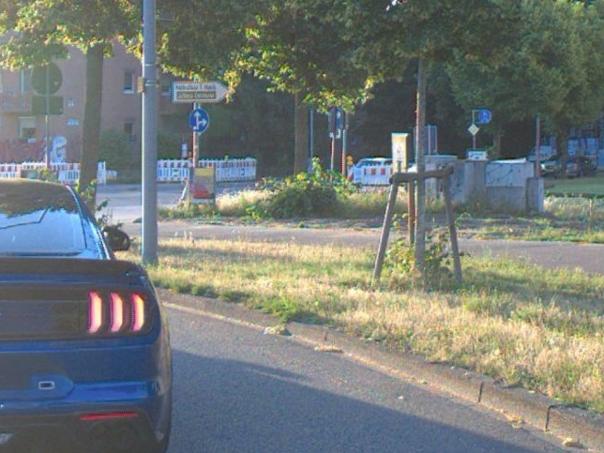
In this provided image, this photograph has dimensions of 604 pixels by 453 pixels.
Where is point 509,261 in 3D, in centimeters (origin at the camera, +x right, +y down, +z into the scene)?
(297, 47, 2163)

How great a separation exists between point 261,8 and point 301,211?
45.1 ft

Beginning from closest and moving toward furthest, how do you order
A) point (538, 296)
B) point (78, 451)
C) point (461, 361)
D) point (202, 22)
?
1. point (78, 451)
2. point (461, 361)
3. point (538, 296)
4. point (202, 22)

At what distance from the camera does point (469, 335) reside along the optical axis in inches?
481

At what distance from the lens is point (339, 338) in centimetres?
1271

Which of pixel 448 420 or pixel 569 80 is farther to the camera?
pixel 569 80

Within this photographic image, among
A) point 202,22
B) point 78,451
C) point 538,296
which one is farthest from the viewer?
point 202,22

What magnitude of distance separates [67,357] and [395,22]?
9741 millimetres

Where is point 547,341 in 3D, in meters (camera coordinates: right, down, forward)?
(2.03, 0.91, 12.56)

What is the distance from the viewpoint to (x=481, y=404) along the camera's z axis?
32.4ft

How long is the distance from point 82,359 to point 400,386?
4636mm

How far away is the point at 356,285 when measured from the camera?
16730mm

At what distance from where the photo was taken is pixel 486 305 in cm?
1449

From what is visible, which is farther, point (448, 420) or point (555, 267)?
point (555, 267)

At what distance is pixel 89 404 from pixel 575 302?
32.5 feet

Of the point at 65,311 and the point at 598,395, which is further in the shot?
the point at 598,395

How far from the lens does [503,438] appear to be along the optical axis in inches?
346

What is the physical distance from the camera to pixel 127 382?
654cm

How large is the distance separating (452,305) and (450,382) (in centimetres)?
479

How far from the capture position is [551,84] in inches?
2785

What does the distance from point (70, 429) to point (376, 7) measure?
10.3 meters

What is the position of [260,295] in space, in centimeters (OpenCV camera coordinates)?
(-44, 69, 1602)

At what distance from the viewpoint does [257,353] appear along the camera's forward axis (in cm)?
1256
